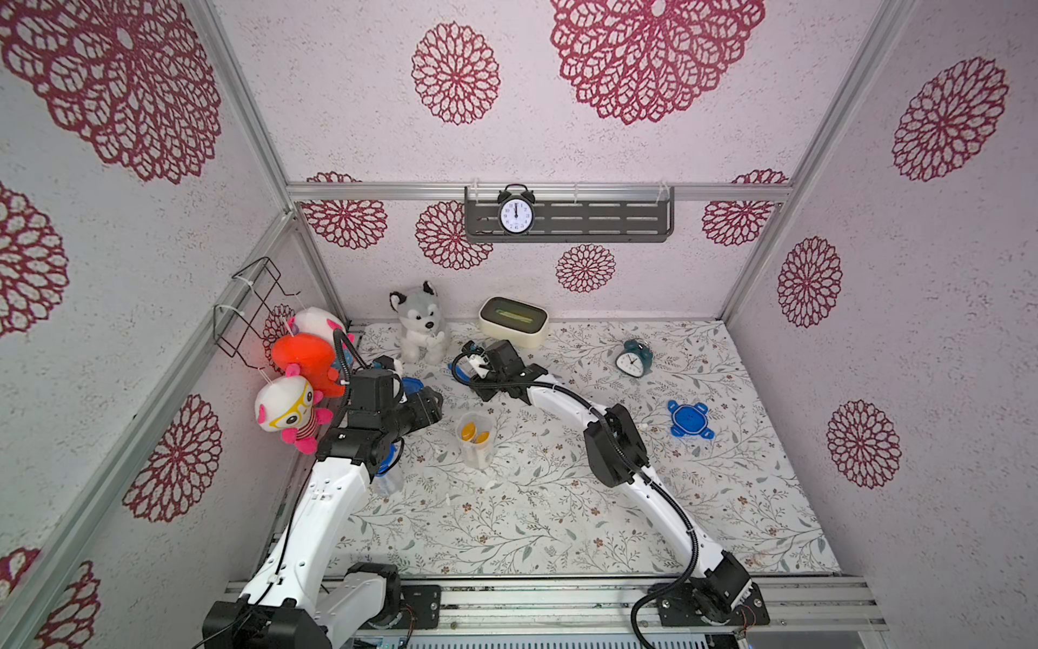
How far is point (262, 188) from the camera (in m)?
0.894
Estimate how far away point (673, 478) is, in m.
0.928
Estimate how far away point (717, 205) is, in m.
1.002
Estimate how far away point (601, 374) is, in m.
1.115
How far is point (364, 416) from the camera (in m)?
0.601
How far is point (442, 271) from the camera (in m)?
1.149
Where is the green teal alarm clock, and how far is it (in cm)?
(635, 358), 106.8 cm
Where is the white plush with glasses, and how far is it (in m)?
(287, 402), 0.821 m
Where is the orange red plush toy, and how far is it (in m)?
(296, 354), 0.898 m
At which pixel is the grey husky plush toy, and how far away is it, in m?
(425, 336), 1.058 m
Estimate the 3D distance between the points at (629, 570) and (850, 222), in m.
0.837
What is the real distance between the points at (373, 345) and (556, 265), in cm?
58.0
